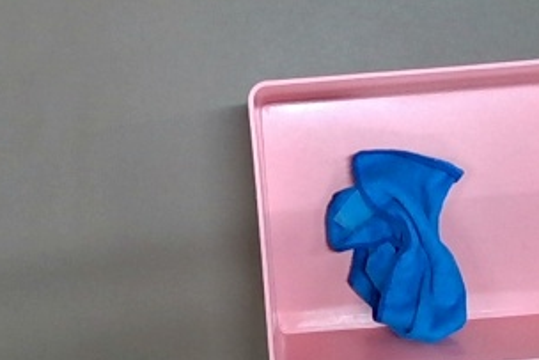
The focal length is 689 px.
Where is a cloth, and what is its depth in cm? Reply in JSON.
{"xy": [398, 242], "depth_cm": 60.2}
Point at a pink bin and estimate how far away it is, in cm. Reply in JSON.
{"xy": [458, 77], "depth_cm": 57.4}
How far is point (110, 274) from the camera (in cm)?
64.4
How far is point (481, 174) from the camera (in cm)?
62.7
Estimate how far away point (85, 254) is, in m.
0.642
